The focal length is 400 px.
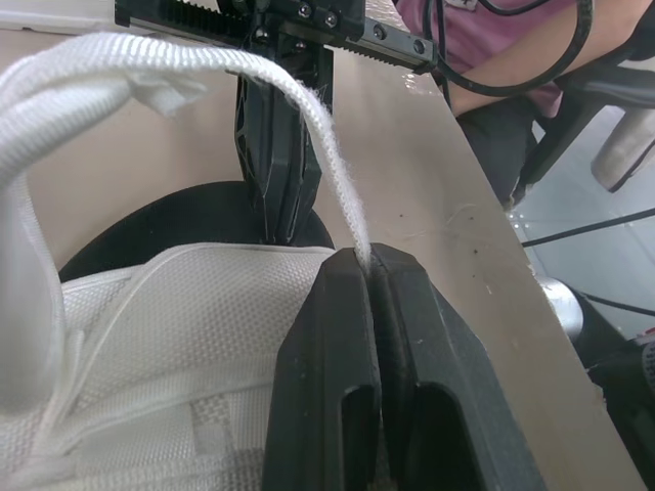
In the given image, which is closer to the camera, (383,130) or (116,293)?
(116,293)

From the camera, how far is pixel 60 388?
0.091 m

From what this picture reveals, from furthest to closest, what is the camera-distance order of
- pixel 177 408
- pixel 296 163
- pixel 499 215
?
pixel 499 215
pixel 296 163
pixel 177 408

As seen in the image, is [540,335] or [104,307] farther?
[540,335]

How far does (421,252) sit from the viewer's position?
204 mm

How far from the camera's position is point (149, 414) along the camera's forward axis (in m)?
0.084

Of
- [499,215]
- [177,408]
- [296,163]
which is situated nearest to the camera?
[177,408]

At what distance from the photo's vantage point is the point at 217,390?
0.283 feet

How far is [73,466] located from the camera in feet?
0.251

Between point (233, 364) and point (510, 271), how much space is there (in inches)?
6.55

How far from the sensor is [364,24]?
148mm

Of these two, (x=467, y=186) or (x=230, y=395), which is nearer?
(x=230, y=395)

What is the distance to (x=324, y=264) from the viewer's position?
7.8 centimetres

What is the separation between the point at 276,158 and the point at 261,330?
0.221 feet

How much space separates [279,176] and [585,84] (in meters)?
0.707

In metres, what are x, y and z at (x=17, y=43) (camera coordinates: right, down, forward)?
(-0.168, -0.107, 0.218)

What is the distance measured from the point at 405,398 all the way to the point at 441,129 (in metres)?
0.242

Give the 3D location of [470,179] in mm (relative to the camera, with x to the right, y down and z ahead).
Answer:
(86, -38, 248)

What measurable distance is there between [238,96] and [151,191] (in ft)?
0.201

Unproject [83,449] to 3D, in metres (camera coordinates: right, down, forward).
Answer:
(-0.049, 0.041, 0.080)

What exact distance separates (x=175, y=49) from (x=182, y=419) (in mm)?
69

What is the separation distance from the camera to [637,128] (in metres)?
0.968

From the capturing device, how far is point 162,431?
0.263 feet
